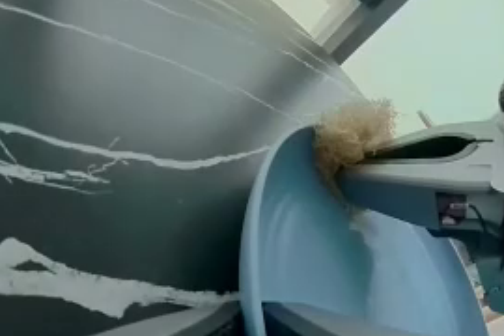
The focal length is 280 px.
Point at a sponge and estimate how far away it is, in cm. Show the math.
Pixel: (359, 129)
Edge pixels: (331, 113), (367, 153)
Size in pixels = √((367 − 331)² + (153 − 113)²) = 54 px
Real size ≈ 3.8 cm
Distance from the camera = focal length × real size ÷ size in pixels = 280 × 3.8 ÷ 54 = 19.7 cm
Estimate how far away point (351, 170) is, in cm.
18.3
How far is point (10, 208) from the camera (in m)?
0.080
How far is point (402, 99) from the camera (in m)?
1.295
